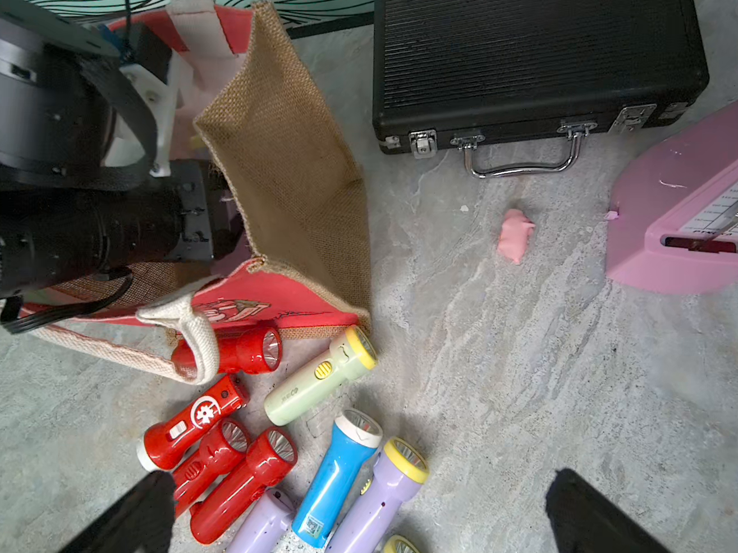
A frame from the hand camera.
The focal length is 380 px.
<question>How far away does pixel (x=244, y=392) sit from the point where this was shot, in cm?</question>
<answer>Roughly 41.4 centimeters.</answer>
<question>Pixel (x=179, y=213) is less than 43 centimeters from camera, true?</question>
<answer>Yes.</answer>
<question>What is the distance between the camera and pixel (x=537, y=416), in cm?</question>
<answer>Roughly 36.4 centimeters.</answer>
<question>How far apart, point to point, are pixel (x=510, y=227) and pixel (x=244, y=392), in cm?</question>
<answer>Roughly 32.4 centimeters.</answer>
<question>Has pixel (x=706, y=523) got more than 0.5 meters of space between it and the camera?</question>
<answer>No.</answer>
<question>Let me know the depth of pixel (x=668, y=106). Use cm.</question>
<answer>Roughly 36.8 centimeters.</answer>
